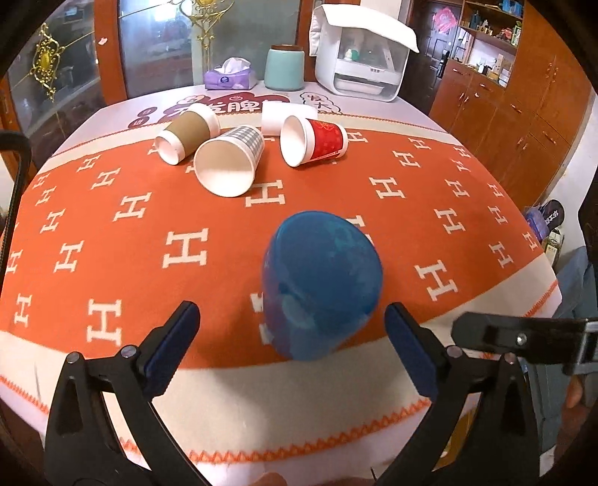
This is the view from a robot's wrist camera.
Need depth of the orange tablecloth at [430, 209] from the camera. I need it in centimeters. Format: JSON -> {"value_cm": 29.7}
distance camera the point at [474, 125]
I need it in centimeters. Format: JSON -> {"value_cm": 138.7}
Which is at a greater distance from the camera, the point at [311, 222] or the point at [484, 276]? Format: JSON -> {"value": "point at [484, 276]"}
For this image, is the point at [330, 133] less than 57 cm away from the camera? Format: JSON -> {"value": true}
